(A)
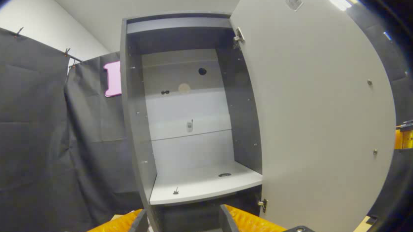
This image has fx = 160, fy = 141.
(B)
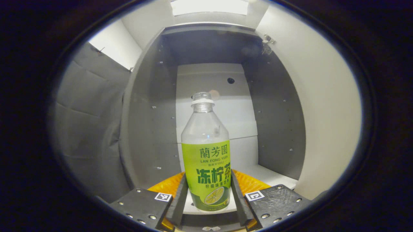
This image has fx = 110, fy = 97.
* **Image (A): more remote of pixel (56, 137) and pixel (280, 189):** pixel (56, 137)
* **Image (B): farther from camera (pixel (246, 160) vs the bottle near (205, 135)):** pixel (246, 160)
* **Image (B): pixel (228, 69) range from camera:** 10.1 inches
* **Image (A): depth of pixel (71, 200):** 12.2 inches
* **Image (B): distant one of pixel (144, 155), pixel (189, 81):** pixel (189, 81)
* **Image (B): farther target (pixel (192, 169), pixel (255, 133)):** pixel (255, 133)
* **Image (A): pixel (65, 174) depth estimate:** 13.2 inches
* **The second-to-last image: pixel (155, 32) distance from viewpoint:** 9.2 inches
